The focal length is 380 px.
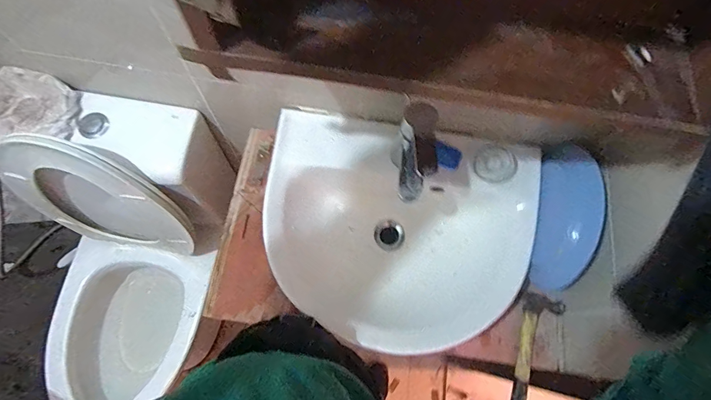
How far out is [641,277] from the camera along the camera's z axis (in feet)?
0.552

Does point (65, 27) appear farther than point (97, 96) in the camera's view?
Yes

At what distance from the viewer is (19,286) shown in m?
1.065

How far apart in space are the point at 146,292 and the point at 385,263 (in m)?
0.765

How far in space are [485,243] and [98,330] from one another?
3.458 ft

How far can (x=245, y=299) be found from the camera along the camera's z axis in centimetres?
68.3

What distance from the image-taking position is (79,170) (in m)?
0.673

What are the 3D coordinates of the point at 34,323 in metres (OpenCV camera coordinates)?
(-0.854, 0.328, 1.007)

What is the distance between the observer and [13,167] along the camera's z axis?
0.675m

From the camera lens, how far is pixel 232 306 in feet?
2.225

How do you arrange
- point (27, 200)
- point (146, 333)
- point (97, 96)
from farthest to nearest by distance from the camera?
point (27, 200) → point (146, 333) → point (97, 96)

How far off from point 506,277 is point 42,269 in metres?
1.303

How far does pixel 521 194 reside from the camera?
0.690 m

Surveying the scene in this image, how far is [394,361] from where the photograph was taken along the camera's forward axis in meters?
1.330

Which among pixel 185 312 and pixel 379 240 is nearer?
pixel 379 240

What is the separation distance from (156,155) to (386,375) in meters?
0.971

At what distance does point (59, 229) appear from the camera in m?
1.244

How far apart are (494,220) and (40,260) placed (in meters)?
1.314

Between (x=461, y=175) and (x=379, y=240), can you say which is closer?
(x=461, y=175)

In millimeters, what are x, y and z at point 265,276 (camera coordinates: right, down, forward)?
(-167, 142, 700)

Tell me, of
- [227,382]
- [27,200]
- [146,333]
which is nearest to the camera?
[227,382]

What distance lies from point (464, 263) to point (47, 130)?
0.811 m

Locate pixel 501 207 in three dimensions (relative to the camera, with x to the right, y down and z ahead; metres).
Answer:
(0.275, 0.014, 0.712)
